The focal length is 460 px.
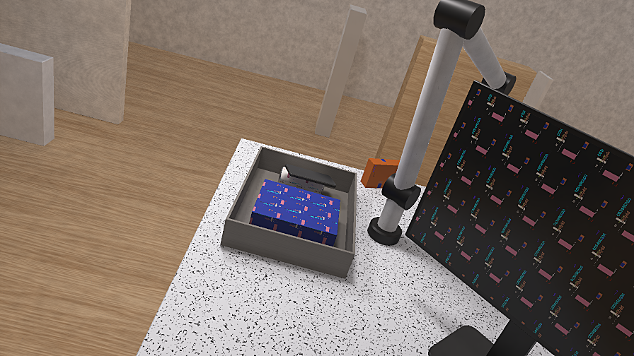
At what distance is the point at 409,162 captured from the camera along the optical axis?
3.655 feet

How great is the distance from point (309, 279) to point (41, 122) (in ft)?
7.226

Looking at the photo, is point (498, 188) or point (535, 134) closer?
point (535, 134)

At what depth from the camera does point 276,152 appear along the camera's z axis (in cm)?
137.2

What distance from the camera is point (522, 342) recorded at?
2.845 ft

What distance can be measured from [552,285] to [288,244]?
1.748 feet

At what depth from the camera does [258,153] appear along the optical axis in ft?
4.355

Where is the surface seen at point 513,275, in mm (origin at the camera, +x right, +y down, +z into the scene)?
(363, 180, 851)

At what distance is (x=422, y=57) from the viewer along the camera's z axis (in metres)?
2.321

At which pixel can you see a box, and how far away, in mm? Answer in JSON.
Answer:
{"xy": [296, 212], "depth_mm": 1129}

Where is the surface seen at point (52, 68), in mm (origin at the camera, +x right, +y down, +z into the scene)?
(-1435, -597, 2498)

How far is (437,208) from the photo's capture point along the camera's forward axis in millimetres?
953

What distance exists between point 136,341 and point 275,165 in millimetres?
901

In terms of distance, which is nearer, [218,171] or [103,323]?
[103,323]

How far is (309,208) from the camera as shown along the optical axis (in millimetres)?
1162

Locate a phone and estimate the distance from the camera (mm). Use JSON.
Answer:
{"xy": [310, 176], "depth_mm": 1287}

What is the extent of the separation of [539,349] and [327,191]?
0.681 metres

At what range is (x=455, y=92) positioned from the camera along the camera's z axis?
7.871 ft

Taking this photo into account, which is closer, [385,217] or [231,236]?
[231,236]
